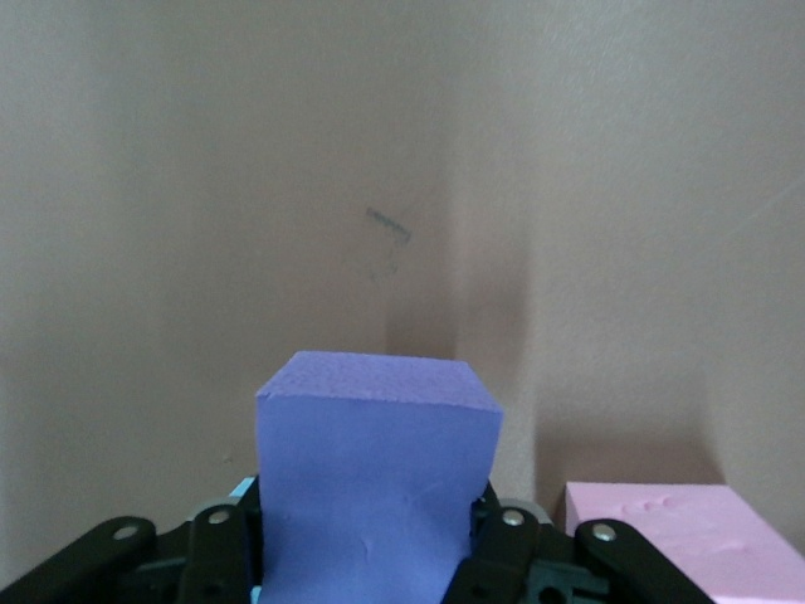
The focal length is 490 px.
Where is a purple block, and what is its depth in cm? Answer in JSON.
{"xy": [375, 446], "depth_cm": 11.8}
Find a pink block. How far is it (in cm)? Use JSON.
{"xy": [708, 531], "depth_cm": 15.6}
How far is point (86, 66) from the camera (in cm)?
19.6
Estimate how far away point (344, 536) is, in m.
0.123
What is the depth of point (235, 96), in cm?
19.0
